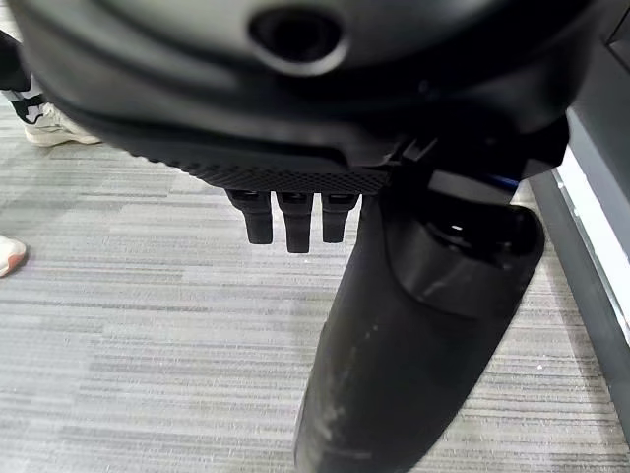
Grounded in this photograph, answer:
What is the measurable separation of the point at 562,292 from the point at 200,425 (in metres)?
0.69

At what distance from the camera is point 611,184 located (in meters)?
0.53

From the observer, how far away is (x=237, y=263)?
24.42 inches

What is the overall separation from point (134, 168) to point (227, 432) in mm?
657

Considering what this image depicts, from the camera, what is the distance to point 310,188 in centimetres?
8.6

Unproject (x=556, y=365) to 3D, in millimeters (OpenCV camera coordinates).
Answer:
(389, 200, 518)

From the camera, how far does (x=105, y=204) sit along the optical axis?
2.291 ft

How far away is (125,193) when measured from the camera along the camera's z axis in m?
0.71

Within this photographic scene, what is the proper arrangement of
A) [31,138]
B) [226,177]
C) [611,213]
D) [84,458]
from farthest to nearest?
[31,138] → [611,213] → [84,458] → [226,177]

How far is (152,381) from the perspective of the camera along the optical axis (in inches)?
19.70

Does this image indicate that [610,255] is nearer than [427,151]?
No

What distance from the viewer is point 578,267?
0.59 meters

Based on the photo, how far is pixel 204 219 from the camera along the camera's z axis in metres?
0.68

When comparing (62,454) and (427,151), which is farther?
(62,454)

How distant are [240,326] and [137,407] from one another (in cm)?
19.4

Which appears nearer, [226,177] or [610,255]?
[226,177]

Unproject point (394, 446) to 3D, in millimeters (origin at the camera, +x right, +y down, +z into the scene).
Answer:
(14, 42, 63)

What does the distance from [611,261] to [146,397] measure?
2.628 ft

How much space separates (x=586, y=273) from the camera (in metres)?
0.57

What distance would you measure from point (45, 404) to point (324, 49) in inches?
26.92

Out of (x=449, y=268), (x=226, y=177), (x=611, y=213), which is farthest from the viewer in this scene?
(x=611, y=213)

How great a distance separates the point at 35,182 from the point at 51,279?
310 mm

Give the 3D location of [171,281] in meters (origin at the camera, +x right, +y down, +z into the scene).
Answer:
(-0.312, 0.066, 0.596)
